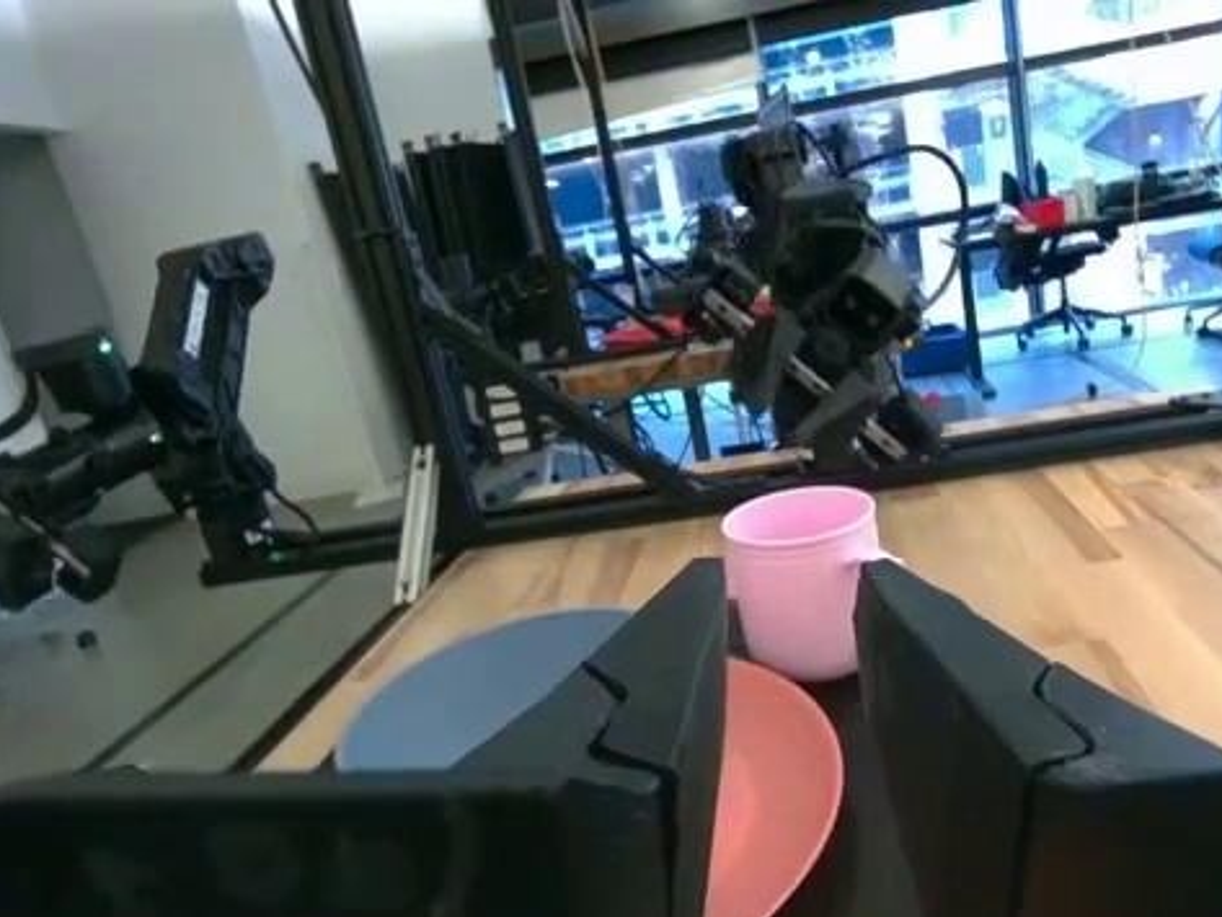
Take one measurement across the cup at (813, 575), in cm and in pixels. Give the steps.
Physical size ≈ 11.3 cm
Edge pixels: (806, 489), (822, 680)
Size in the image = √((822 − 806)² + (680 − 489)²) = 192 px
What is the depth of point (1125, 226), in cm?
418.7
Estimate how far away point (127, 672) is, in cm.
283.8
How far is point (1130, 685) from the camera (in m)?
0.419
